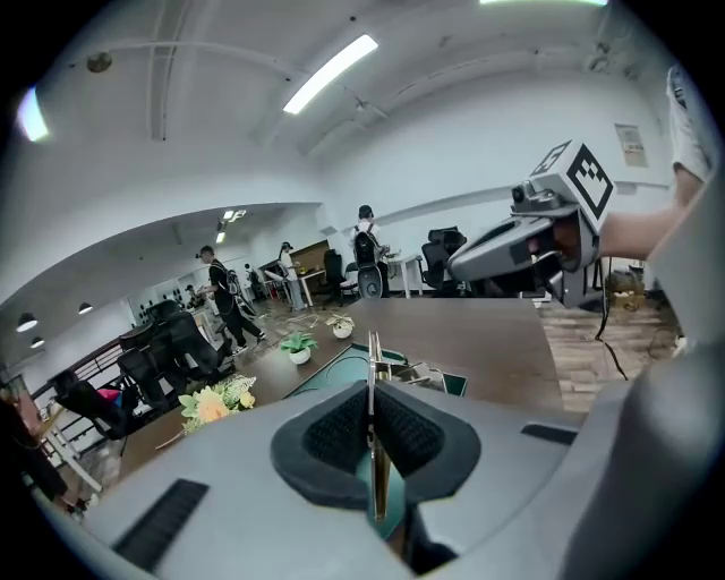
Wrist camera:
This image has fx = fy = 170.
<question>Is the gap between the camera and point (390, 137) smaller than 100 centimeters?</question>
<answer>no</answer>
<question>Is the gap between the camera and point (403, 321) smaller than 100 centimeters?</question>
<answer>yes</answer>
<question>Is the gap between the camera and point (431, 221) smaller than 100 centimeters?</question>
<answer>no</answer>
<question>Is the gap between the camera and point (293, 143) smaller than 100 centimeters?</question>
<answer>no</answer>
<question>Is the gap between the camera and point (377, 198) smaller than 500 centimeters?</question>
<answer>yes</answer>
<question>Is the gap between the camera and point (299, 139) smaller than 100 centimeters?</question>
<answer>no</answer>
